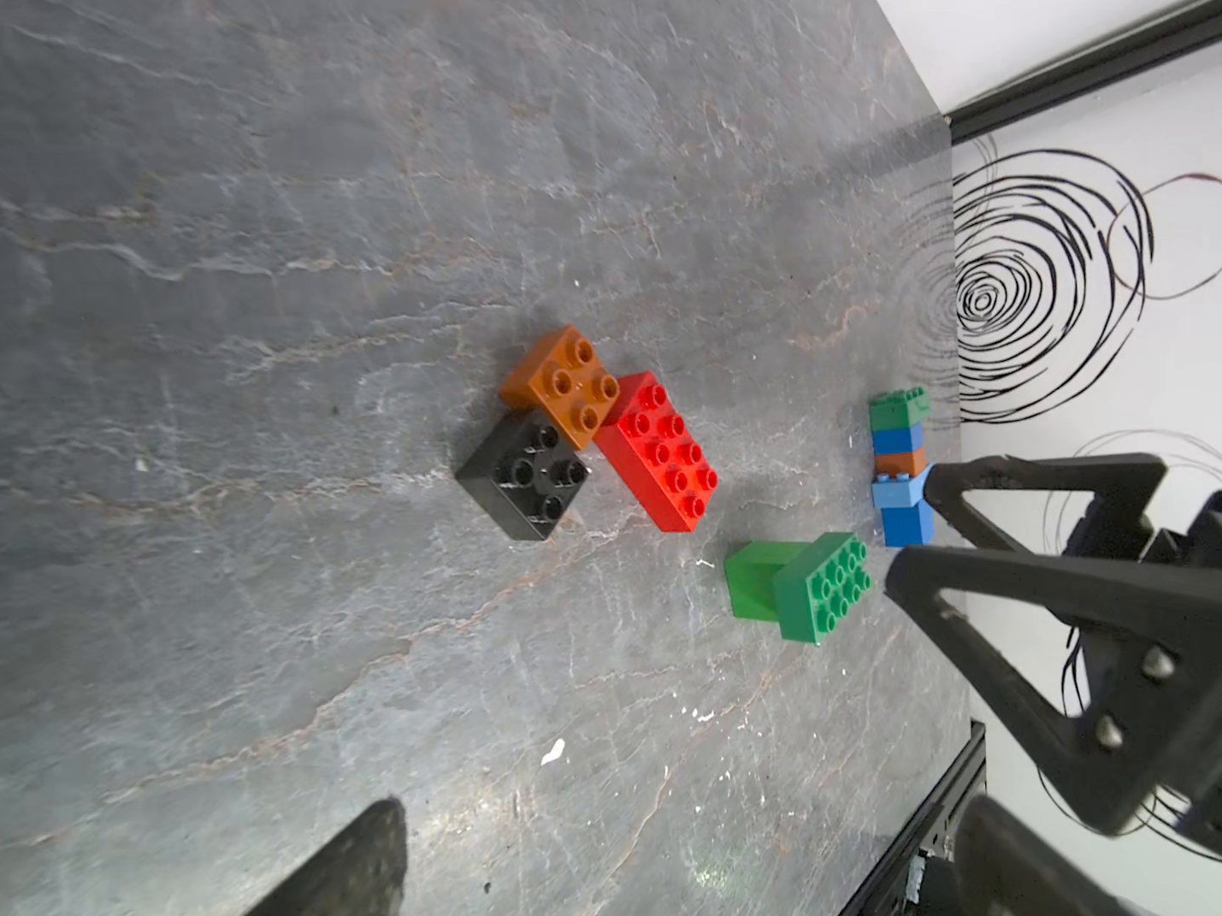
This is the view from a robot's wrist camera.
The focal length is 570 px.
gripper opening for the small green brick at [822, 582] - 0.036 meters
